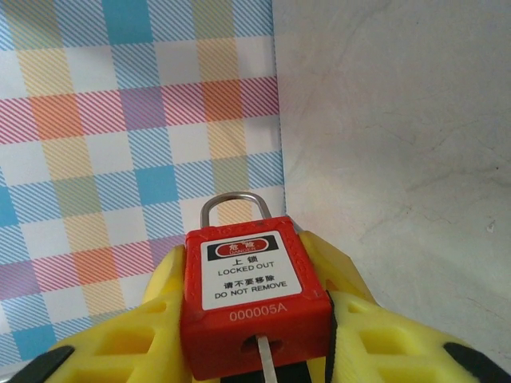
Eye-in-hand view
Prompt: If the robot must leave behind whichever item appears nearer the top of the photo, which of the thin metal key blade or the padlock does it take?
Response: The thin metal key blade

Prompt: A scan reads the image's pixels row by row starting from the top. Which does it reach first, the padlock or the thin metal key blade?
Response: The padlock

